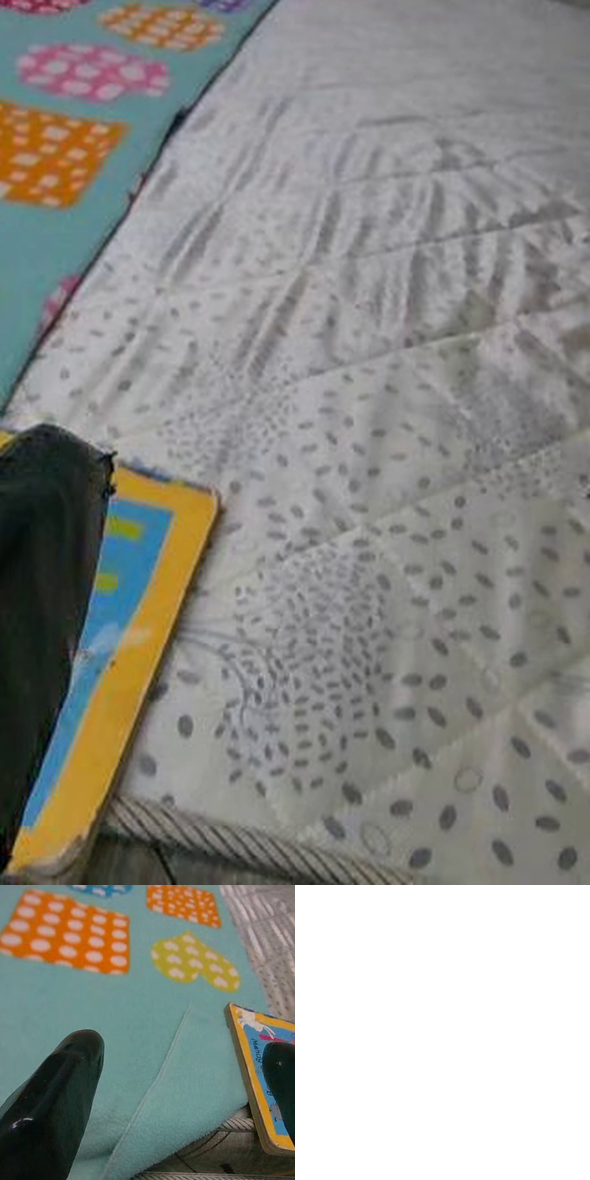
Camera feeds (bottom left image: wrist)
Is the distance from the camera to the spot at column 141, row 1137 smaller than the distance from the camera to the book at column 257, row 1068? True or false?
True.

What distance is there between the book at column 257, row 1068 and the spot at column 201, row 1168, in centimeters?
Best guess: 10.1 centimeters.

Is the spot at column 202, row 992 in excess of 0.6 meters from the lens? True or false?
False.

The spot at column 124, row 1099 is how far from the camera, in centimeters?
The depth is 18.1 centimeters.

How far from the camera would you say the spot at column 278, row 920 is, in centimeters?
Estimated at 53.1 centimeters.

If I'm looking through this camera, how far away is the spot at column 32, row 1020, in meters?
Approximately 0.211 meters.

